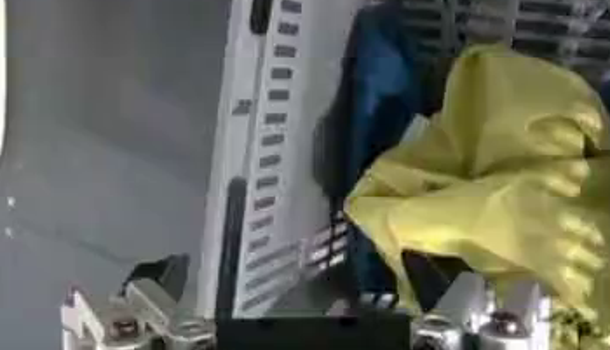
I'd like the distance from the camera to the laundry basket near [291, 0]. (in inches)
~13.9 inches
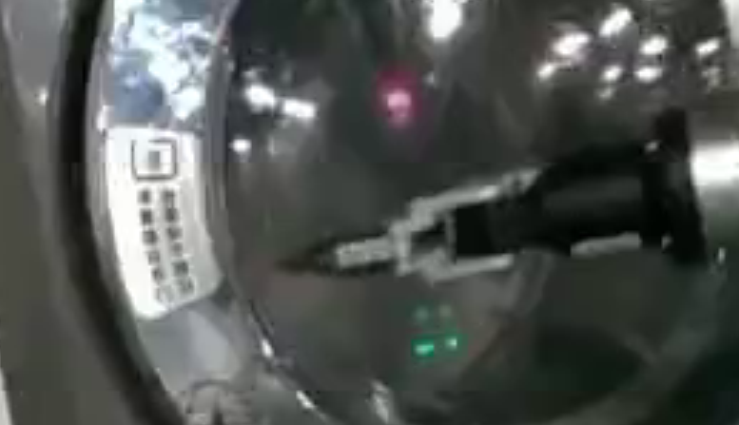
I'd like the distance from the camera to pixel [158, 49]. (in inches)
~21.5 inches
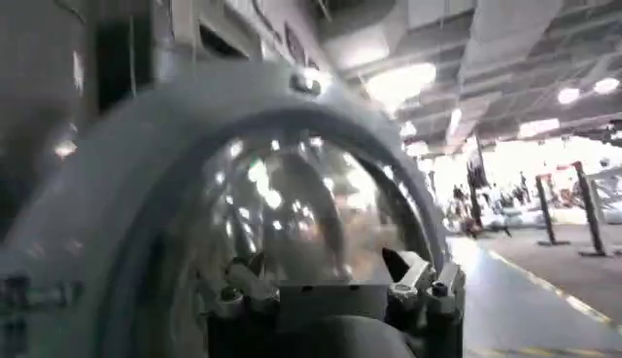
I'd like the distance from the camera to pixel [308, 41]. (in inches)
~185.9 inches
